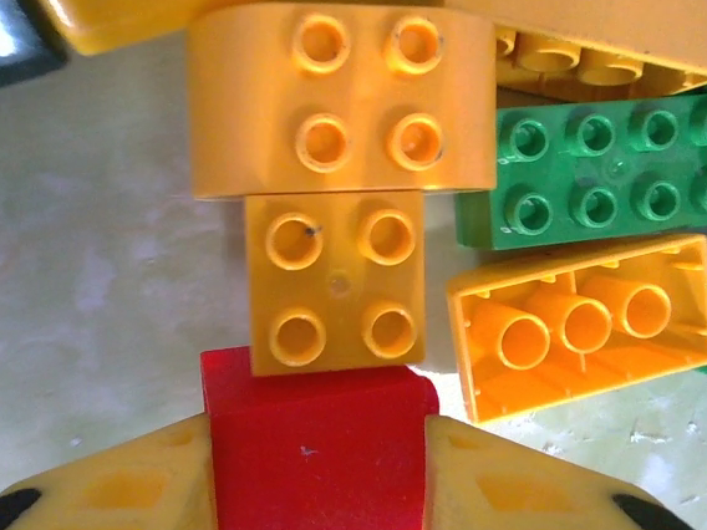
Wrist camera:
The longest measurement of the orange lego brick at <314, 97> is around 57 mm.
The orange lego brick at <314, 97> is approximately 30 mm in width.
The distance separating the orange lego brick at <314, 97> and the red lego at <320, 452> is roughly 59 mm.
